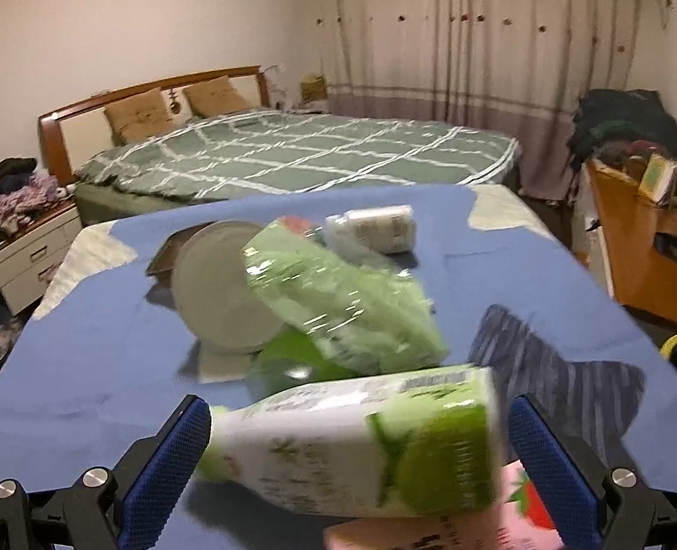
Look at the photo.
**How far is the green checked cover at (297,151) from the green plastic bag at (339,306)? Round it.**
61 inches or so.

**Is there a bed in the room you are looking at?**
Yes, there is a bed in the background.

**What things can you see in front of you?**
A green-and-white bottle, a crinkled green plastic bag, a round pale disc, a small white bottle, a tablecloth, a bed, pillows and curtains.

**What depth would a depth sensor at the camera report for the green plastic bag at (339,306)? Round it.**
8 inches or so.

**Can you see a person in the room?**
No, nobody is visible.

